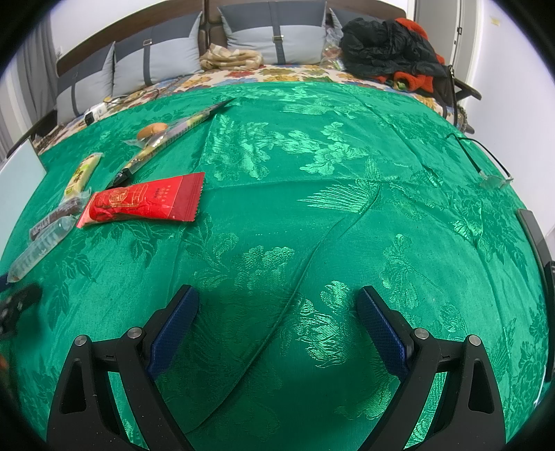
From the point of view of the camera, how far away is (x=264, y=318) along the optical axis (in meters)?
0.108

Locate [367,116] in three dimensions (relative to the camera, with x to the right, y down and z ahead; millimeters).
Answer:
(140, -170, 270)

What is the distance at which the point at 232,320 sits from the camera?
0.108 meters

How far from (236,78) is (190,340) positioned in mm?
876

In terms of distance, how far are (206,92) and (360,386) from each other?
1.586ft

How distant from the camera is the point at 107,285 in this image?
0.384 feet

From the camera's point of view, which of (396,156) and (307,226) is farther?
(396,156)

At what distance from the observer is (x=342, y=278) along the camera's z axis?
0.398ft

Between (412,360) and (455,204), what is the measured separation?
0.184 m

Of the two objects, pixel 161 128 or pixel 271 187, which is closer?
pixel 271 187

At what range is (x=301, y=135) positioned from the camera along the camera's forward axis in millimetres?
222

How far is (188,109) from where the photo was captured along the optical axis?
0.988ft

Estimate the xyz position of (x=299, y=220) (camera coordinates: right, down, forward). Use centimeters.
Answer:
(1.7, -0.6, 14.8)

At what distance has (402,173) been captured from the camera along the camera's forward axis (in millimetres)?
183

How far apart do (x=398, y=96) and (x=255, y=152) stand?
44.0 centimetres

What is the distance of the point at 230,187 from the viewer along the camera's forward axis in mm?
170

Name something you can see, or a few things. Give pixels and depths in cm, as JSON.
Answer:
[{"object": "green bedspread", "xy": [312, 215], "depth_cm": 15.0}]

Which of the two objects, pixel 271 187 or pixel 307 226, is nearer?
pixel 307 226
